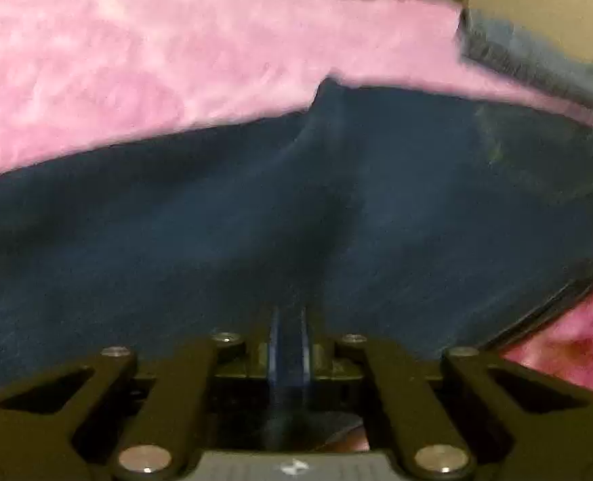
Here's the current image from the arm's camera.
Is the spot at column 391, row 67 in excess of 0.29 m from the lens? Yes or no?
Yes.
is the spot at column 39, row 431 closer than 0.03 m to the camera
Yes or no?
No.
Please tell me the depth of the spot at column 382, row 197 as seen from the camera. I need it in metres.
0.294
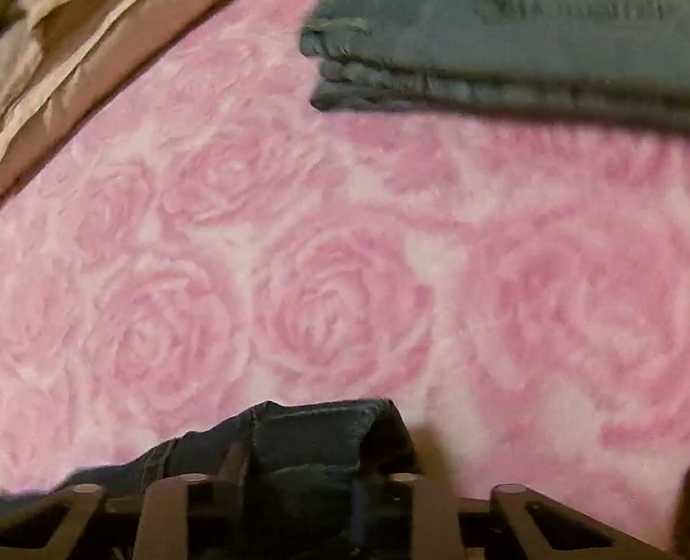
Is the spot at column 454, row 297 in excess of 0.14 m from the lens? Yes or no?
Yes.
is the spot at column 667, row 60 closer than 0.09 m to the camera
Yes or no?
No.
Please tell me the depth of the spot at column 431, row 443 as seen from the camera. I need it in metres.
0.181
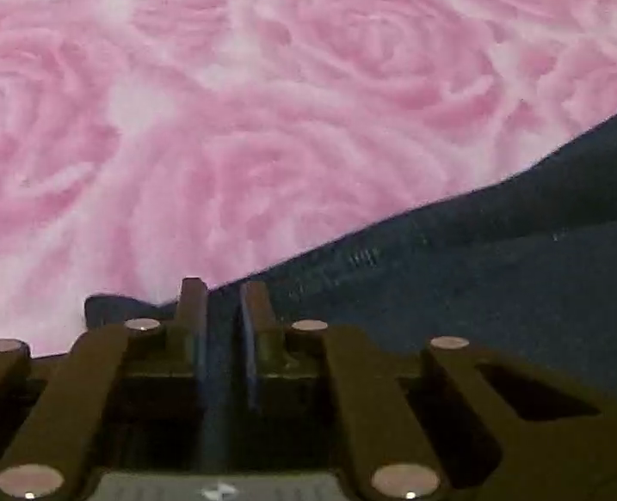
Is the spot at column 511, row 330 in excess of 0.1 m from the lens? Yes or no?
Yes.
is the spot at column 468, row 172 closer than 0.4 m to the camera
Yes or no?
Yes.
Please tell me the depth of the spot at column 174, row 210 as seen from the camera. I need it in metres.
0.188
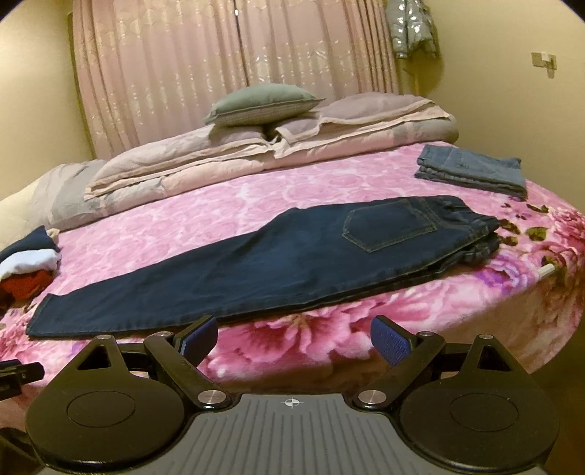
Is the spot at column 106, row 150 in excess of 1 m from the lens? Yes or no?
Yes.
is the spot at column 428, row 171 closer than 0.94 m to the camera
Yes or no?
Yes.
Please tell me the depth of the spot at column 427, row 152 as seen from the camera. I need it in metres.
0.678
